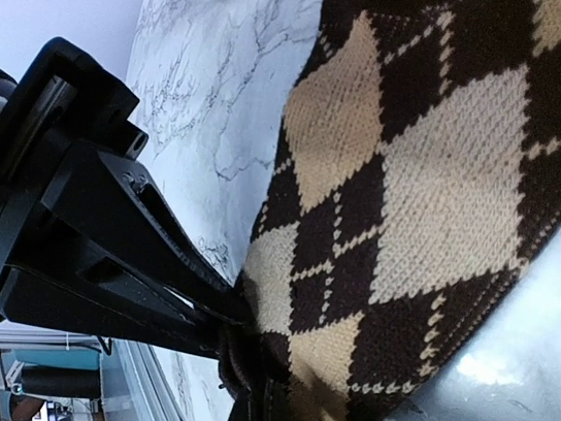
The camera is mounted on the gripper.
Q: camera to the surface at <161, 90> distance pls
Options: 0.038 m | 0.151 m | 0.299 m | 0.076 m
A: 0.299 m
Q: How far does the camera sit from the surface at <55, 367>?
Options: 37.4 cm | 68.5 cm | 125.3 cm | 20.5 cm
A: 68.5 cm
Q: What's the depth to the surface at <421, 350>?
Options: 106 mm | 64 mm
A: 64 mm
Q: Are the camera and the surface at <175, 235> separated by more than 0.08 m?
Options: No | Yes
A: Yes
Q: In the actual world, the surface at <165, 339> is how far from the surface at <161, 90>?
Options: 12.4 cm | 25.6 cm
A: 25.6 cm
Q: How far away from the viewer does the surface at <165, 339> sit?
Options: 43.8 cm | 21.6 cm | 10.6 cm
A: 10.6 cm
